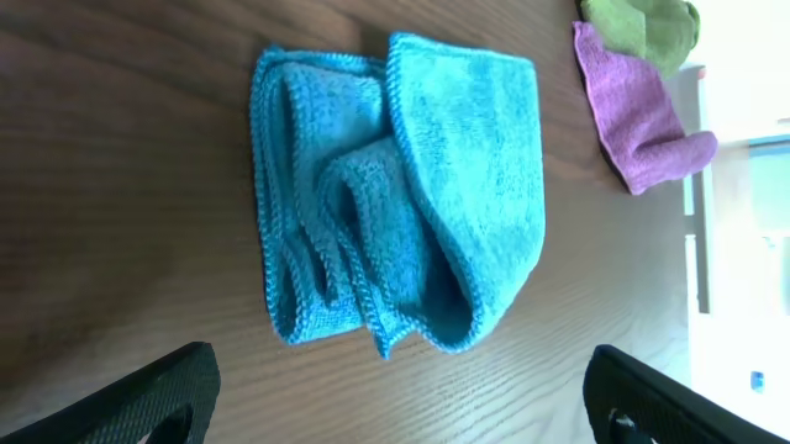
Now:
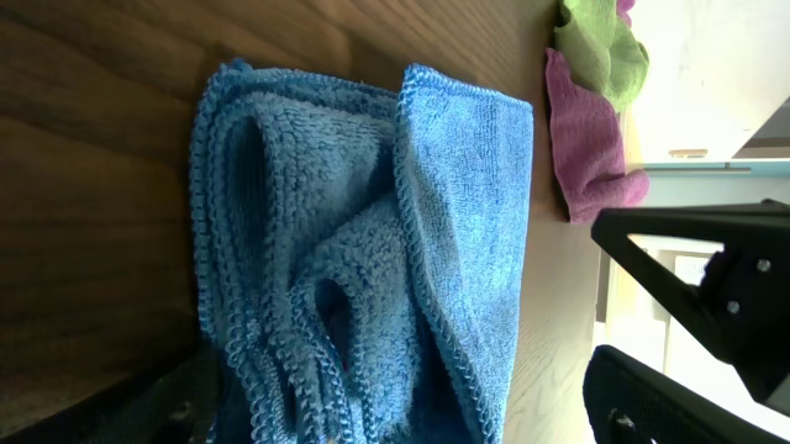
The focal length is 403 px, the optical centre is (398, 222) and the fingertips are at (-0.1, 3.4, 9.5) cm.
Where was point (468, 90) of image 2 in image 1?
[458, 51]
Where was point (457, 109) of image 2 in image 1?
[449, 67]
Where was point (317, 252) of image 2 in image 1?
[331, 163]
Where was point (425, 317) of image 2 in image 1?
[427, 222]
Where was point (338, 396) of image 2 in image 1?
[358, 271]
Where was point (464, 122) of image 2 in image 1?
[458, 77]
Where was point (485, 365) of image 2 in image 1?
[486, 261]
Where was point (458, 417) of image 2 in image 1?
[461, 297]
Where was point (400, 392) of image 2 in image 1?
[412, 278]
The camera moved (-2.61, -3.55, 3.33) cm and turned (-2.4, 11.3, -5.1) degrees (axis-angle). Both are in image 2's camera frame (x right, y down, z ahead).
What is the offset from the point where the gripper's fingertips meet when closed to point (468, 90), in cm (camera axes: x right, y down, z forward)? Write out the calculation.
Match in image 1: (458, 51)
Lens distortion: small
Without the rotation = (458, 51) rotated by (2.4, -11.3, 5.1) degrees = (394, 36)
Shift in x = 394 - 468 = -74 px
Pixels from centre = 394 - 398 = -4 px
Depth = (focal length × move right - pixels from centre × move ahead) / shift = (403 × (-2.61) - (-4) × 3.33) / (-74) = (-1051.83 - (-13.32)) / (-74) = -1038.51 / (-74) = 14.0 cm
Right of the camera = (x - centre x) × depth / focal length = (468 - 398) × 14.0 / 403 = 2.4 cm
Down from the camera = (y - centre y) × depth / focal length = (90 - 222) × 14.0 / 403 = -4.6 cm
Offset = (right, down, depth) - fingertips = (2.4, -4.6, 14.0) - (-0.1, 3.4, 9.5) = (2.5, -8.0, 4.5) cm
Between the fingers? no
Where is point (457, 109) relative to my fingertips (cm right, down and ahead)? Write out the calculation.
Match in image 1: (449, 67)
Lens distortion: small
Without the rotation = (449, 67) rotated by (2.4, -11.3, 5.1) degrees = (384, 50)
Shift in x = 384 - 457 = -73 px
Pixels from centre = 384 - 398 = -14 px
Depth = (focal length × move right - pixels from centre × move ahead) / shift = (403 × (-2.61) - (-14) × 3.33) / (-73) = (-1051.83 - (-46.62)) / (-73) = -1005.21 / (-73) = 13.8 cm
Right of the camera = (x - centre x) × depth / focal length = (457 - 398) × 13.8 / 403 = 2.0 cm
Down from the camera = (y - centre y) × depth / focal length = (109 - 222) × 13.8 / 403 = -3.9 cm
Offset = (right, down, depth) - fingertips = (2.0, -3.9, 13.8) - (-0.1, 3.4, 9.5) = (2.1, -7.3, 4.3) cm
Between the fingers? no
